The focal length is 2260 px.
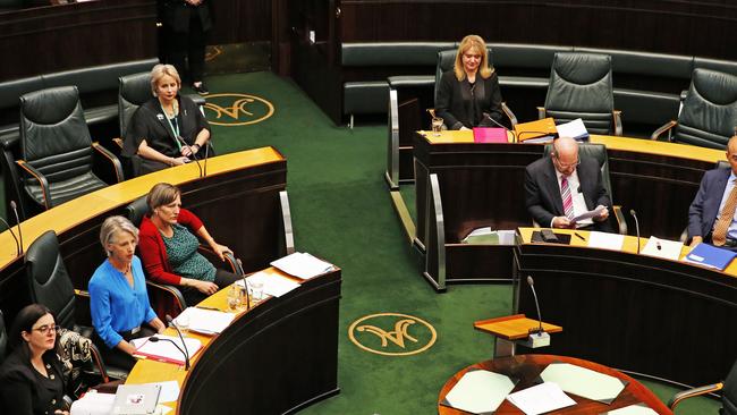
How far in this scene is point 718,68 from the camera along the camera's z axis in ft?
64.4

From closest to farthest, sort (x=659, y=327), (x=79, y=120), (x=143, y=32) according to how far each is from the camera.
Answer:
(x=659, y=327)
(x=79, y=120)
(x=143, y=32)

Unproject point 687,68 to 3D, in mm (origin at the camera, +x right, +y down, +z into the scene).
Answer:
(2806, -1221, 19875)

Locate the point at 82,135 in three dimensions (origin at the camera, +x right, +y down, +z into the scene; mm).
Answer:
(-2030, -511, 16031)

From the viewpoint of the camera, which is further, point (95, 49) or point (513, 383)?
point (95, 49)

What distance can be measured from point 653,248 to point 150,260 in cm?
296

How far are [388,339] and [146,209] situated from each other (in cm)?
208

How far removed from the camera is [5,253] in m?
11.7

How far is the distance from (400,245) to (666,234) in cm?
206

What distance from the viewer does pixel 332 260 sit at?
53.6 feet

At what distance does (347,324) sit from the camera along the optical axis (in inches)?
579

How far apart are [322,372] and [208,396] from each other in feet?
6.39

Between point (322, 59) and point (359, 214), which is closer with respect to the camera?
point (359, 214)

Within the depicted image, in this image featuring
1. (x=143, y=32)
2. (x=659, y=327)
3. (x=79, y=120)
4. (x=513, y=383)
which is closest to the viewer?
(x=513, y=383)

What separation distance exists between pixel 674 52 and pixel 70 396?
32.7ft

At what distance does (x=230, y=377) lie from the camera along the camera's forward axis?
11.6 meters

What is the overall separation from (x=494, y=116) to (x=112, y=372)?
6367mm

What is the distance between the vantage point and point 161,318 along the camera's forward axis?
13.1m

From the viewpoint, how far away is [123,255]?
11.9 m

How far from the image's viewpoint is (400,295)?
1552 cm

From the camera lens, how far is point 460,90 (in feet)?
57.1

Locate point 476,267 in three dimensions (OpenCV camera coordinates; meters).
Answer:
(0.76, 0.42, 15.85)

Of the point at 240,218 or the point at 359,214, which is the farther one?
the point at 359,214
